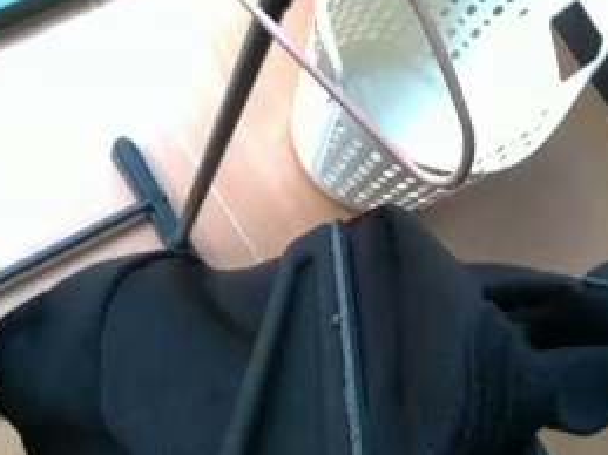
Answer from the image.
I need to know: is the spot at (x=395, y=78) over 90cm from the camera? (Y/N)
Y.
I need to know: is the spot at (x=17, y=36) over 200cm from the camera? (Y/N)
N.
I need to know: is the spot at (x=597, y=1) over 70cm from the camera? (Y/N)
Y.
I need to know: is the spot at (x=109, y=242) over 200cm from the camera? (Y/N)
N.
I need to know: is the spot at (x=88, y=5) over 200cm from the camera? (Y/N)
N.
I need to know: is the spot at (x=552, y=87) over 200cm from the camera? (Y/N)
N.
